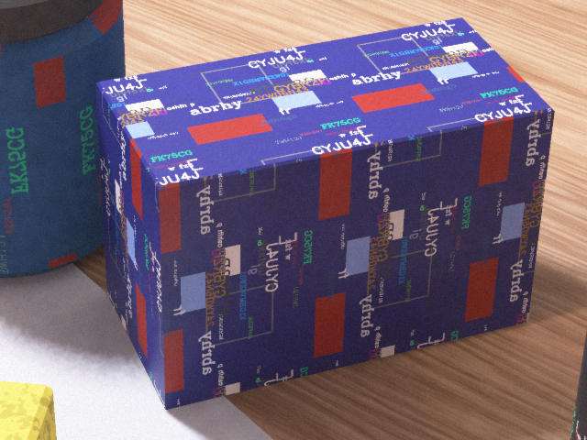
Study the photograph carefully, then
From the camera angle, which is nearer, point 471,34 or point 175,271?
point 175,271

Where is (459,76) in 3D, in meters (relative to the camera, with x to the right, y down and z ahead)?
(0.051, -0.044, 0.518)

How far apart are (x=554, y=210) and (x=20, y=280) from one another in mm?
189

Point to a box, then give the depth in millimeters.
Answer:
(319, 205), 490 millimeters

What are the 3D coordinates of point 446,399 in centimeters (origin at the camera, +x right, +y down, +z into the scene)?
(4.7, 5.5, 52.0)

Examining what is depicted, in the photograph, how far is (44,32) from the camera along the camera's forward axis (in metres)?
0.52

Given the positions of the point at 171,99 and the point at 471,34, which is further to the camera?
the point at 471,34

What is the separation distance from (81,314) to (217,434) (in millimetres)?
73

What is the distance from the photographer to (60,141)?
53.5 cm

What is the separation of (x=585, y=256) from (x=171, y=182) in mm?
178

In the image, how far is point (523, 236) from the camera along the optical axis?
528 millimetres

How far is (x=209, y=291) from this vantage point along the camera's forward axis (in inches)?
19.37

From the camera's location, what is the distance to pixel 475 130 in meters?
0.50

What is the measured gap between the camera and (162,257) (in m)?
0.48

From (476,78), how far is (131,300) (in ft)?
0.41

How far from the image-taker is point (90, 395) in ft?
1.70

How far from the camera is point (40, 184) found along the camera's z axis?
1.772ft
